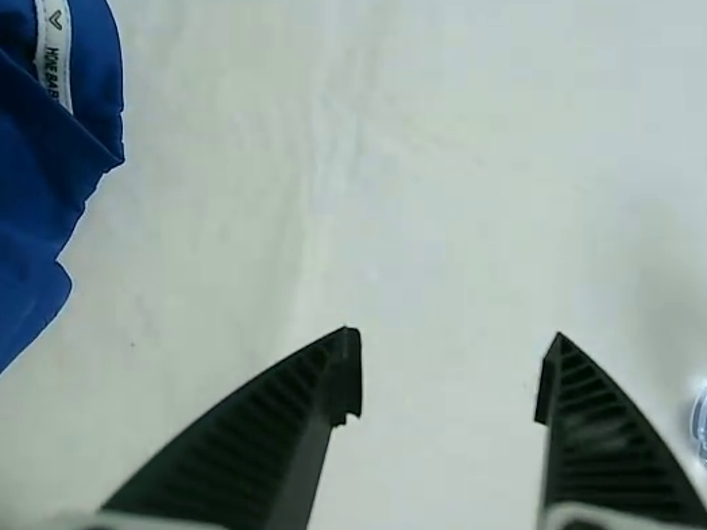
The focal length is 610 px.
Which one's further back, the surface at (391,216) or the surface at (614,77)?
A: the surface at (614,77)
B: the surface at (391,216)
A
Say which is nearer to the lens: the surface at (572,100) or the surface at (230,416).
A: the surface at (230,416)
B: the surface at (572,100)
A
Please identify which of the surface at (228,375) and the surface at (587,100) is nearest the camera.
A: the surface at (228,375)
B: the surface at (587,100)
A
How far back from the lens is the surface at (566,417)?
A: 4.8 centimetres
B: 2.3 centimetres
C: 9.9 centimetres
C
